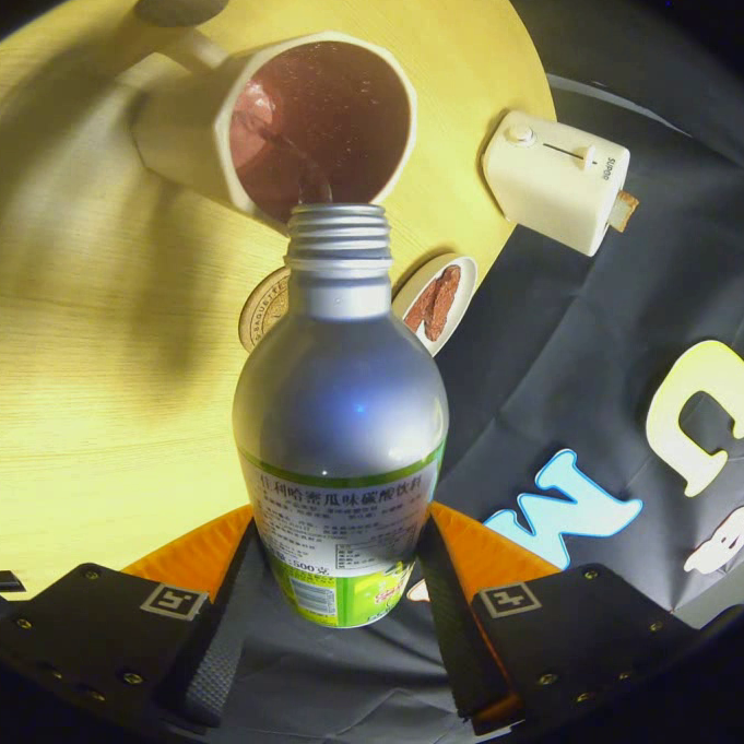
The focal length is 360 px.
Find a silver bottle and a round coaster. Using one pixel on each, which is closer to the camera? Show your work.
Silver bottle: pixel (340, 414), depth ≈ 7.8 cm
Round coaster: pixel (268, 305), depth ≈ 25.7 cm
Depths: 7.8 < 25.7
Closer to the camera: silver bottle
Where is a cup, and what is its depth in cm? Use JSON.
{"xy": [276, 130], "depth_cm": 15.0}
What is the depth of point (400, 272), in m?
0.384
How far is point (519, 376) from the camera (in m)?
0.636
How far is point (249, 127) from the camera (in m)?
0.144
